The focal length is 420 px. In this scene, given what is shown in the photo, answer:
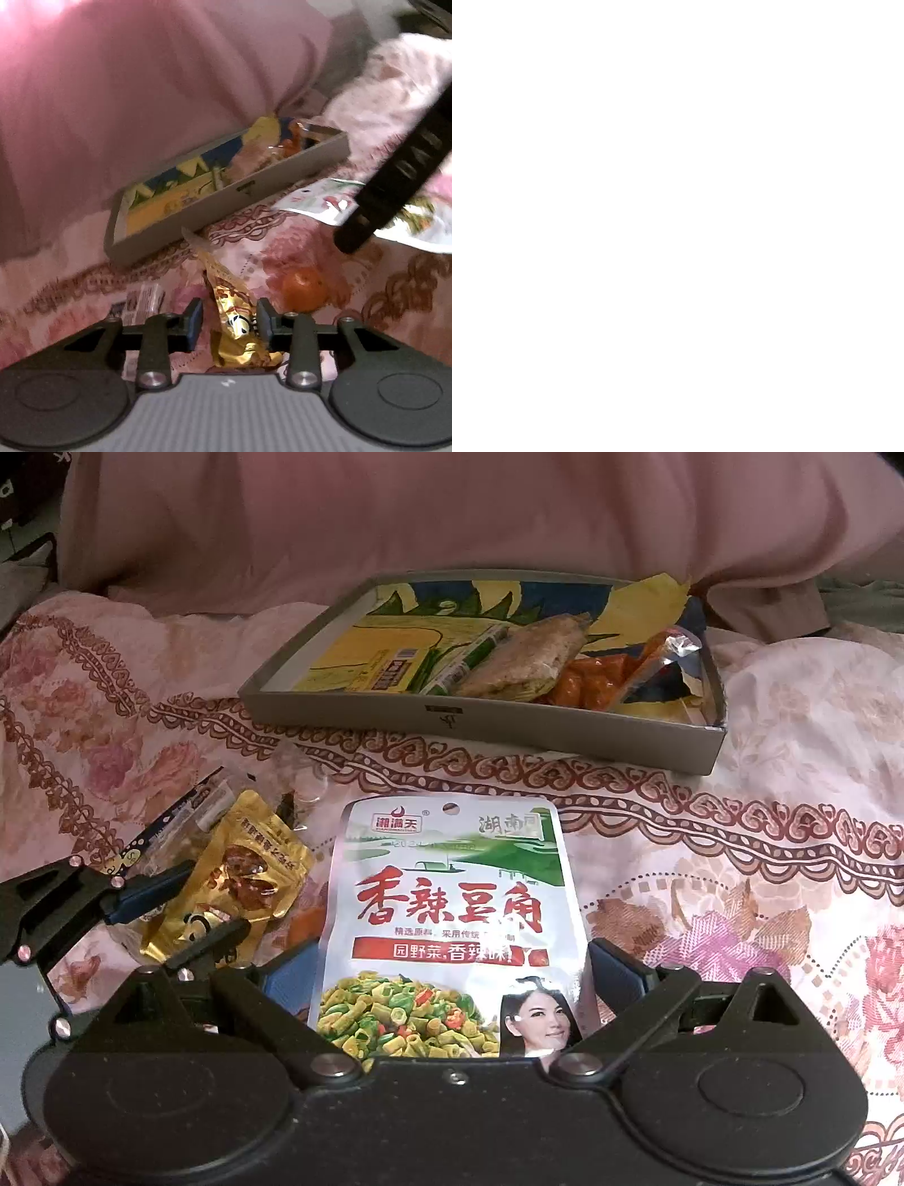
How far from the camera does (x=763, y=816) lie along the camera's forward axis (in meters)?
0.194

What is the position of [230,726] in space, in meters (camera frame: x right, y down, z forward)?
(-0.201, -0.102, 0.328)

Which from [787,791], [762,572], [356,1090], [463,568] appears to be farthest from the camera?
[463,568]

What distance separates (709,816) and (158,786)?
41.8 cm

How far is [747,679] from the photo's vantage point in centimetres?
22.0

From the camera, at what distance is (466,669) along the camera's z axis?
0.289 meters

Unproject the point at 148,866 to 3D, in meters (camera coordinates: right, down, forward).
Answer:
(-0.198, 0.016, 0.219)

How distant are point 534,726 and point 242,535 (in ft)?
2.192

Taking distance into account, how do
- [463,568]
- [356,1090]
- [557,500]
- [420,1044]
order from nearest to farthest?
[356,1090], [420,1044], [557,500], [463,568]

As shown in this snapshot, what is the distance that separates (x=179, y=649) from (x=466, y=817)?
53.1cm

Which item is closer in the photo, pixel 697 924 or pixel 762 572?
pixel 697 924

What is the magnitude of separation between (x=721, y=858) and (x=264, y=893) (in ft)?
0.759

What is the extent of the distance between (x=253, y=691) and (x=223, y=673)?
0.150 m

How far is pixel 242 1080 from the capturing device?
48mm

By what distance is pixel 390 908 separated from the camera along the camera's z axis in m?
0.133

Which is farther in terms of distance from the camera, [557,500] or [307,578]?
[307,578]

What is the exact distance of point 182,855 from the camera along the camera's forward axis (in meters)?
0.226

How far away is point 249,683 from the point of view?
299mm

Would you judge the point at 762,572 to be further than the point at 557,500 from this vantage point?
No

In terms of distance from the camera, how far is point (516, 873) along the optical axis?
5.72 inches

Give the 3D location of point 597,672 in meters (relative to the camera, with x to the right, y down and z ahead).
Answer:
(0.088, -0.106, 0.240)

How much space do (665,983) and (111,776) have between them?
1.700 ft

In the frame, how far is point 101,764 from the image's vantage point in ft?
1.151
